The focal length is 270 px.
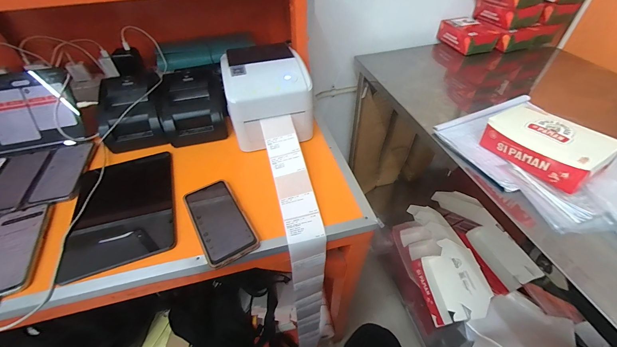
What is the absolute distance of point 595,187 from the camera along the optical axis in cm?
48.5

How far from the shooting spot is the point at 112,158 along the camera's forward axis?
1.955ft

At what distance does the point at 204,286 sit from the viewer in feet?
2.942

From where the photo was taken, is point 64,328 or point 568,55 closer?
point 64,328

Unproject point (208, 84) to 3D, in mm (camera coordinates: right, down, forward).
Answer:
(-231, -205, 620)

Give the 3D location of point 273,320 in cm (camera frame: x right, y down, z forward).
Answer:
(-11.3, 48.3, 88.6)

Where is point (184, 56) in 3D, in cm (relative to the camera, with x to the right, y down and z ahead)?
(-33.3, -31.4, 72.7)

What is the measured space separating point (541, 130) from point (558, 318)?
82.8 centimetres

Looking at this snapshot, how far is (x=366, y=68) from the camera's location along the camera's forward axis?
0.911 m

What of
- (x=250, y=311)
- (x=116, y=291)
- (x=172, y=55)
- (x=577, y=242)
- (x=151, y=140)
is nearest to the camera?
(x=116, y=291)

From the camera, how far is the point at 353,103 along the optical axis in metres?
1.119

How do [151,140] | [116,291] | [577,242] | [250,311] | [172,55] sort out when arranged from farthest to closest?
[250,311] > [172,55] > [151,140] > [577,242] > [116,291]

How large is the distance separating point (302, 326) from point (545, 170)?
64.2 centimetres

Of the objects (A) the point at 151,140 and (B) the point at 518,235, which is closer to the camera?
(B) the point at 518,235

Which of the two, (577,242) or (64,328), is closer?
(577,242)

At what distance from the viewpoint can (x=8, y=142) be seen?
625 mm

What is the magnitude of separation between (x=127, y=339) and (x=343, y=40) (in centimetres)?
116.1

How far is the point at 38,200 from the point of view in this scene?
0.506 m

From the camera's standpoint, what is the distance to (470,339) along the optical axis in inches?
39.65

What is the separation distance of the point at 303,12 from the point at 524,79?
3.566ft

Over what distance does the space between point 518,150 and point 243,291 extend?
90.4cm

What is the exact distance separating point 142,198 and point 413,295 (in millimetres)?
1083

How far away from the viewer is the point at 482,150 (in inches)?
22.60
